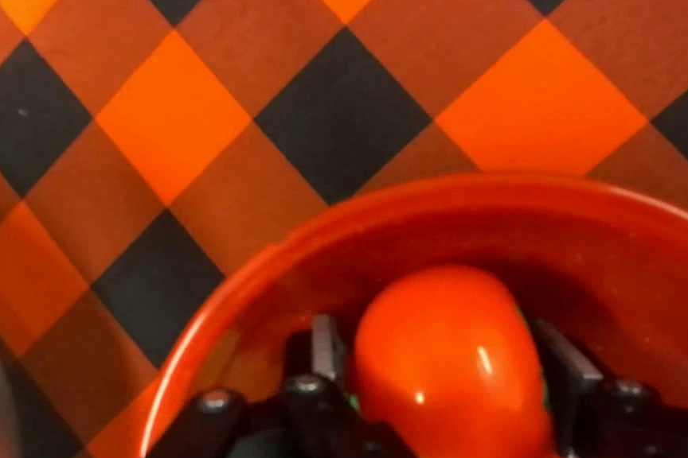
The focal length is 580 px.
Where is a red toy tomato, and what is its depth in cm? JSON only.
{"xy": [450, 382], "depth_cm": 13.1}
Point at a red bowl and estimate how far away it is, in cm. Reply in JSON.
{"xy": [609, 287], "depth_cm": 14.8}
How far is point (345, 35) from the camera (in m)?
0.173
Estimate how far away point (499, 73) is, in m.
0.164
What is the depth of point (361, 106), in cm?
17.4
